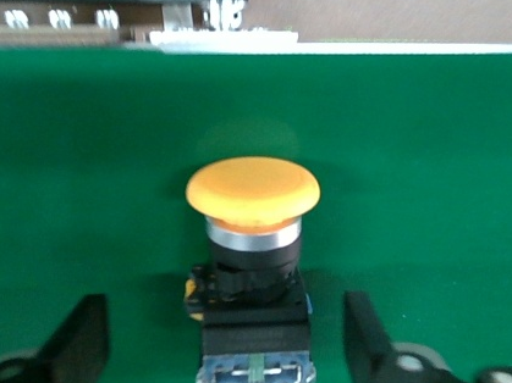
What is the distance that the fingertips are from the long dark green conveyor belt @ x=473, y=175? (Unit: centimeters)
10
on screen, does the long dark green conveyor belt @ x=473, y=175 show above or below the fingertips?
above
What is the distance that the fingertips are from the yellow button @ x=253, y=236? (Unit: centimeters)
4
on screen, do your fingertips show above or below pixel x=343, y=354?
above
